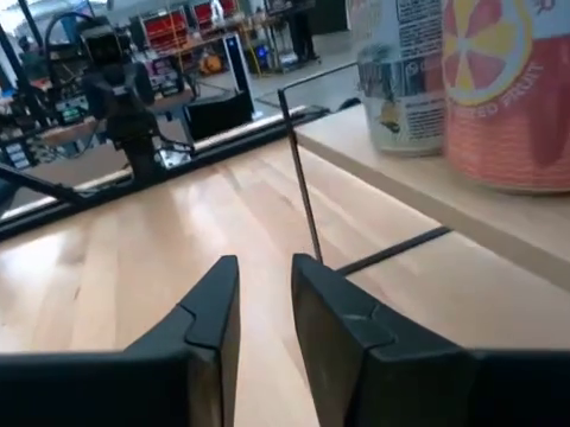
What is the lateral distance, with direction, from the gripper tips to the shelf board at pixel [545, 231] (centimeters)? right by 8.9
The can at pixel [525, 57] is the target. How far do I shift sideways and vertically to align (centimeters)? right by 7.4; up by 5.9
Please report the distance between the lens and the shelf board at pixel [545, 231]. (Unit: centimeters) 12.1
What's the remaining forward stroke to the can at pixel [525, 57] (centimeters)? 2.2
